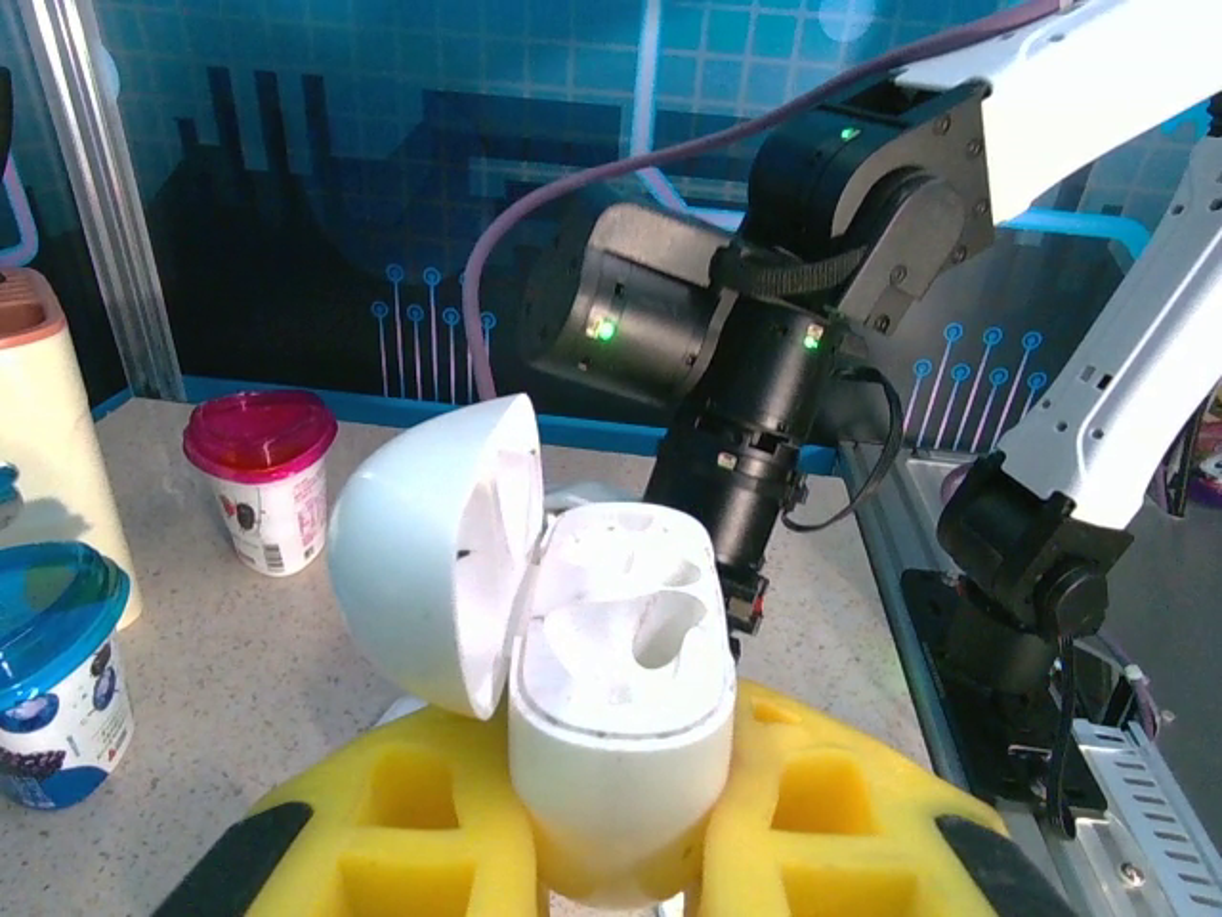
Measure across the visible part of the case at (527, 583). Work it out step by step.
Actual size ~ 4.5 cm
Endpoints: (404, 433), (711, 807)
Apparent size = sqrt((711 - 404)**2 + (807 - 433)**2) = 484 px
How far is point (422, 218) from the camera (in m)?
0.694
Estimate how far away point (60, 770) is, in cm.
35.1
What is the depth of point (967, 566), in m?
0.431
